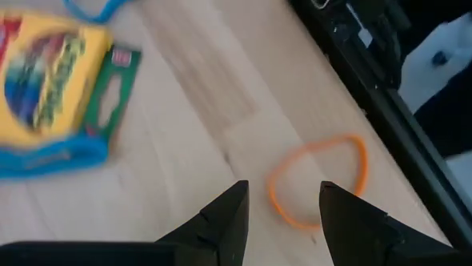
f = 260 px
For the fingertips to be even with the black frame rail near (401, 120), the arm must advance 3 inches.
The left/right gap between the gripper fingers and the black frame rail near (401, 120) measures 3 inches right.
